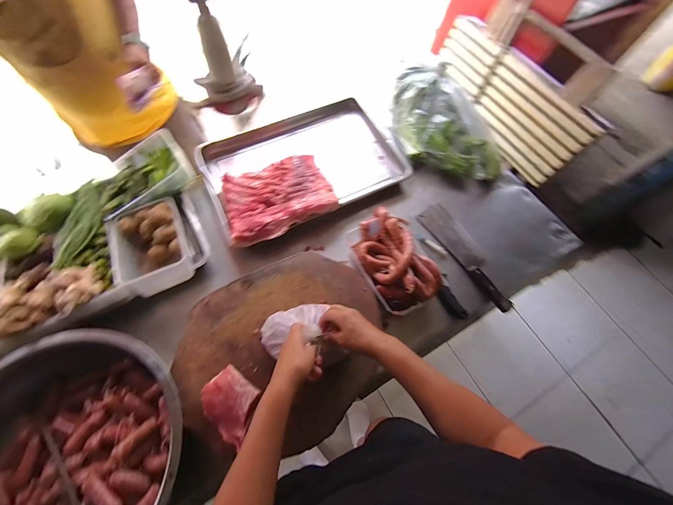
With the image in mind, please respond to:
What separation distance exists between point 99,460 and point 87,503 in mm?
67

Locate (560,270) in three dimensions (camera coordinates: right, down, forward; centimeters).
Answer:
(112.0, 9.1, 148.6)

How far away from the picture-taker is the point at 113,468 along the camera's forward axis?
0.550m

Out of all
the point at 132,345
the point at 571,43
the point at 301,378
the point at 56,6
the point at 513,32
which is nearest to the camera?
the point at 301,378

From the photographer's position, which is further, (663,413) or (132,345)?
(663,413)

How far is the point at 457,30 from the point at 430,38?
419 millimetres

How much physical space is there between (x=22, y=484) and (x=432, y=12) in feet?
7.995

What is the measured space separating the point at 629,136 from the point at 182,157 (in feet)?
7.375

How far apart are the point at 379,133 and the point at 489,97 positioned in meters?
0.772

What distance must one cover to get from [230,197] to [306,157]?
9.95 inches

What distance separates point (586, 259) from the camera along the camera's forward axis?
1.633m

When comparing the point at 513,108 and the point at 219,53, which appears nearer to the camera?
the point at 219,53

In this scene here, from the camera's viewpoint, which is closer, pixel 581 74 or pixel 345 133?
pixel 345 133

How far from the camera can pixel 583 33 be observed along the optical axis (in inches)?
45.62

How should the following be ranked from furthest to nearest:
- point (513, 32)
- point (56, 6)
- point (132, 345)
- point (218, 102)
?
point (513, 32)
point (56, 6)
point (132, 345)
point (218, 102)

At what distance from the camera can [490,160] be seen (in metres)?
0.912

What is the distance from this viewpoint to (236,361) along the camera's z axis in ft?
2.098

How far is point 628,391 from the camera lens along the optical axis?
4.290ft

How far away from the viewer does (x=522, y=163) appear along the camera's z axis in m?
1.371

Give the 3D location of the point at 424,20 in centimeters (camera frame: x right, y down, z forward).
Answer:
(51.9, -137.4, 175.9)

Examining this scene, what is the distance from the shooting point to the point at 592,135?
1.128 metres

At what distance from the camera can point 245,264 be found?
0.786 metres

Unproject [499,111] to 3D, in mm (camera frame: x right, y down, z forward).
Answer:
(755, -651, 1372)
